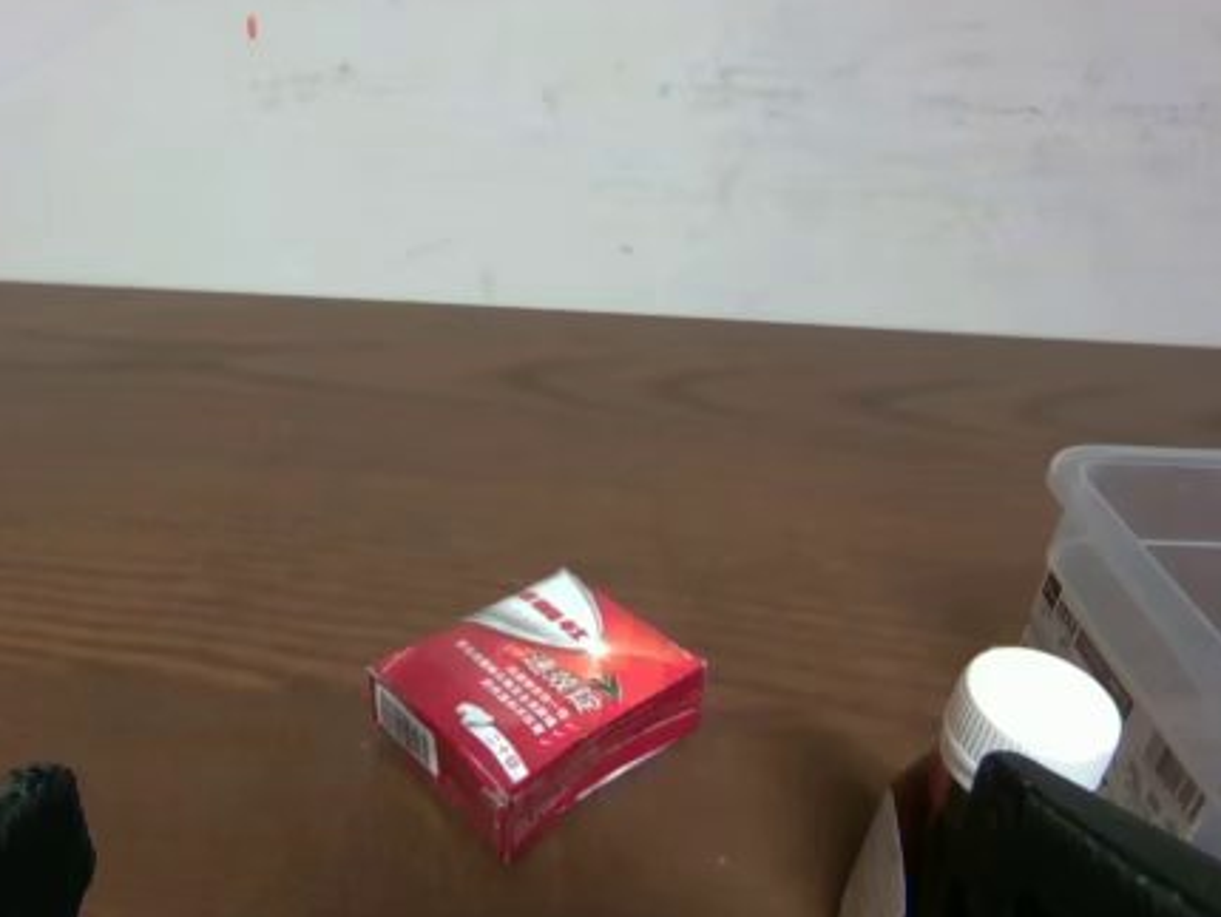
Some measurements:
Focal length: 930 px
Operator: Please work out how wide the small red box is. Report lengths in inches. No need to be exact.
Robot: about 3 inches
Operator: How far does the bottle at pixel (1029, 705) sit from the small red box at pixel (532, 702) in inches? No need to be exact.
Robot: about 5 inches
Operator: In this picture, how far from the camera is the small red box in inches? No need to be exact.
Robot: about 11 inches
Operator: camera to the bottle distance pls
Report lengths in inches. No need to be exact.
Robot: about 7 inches
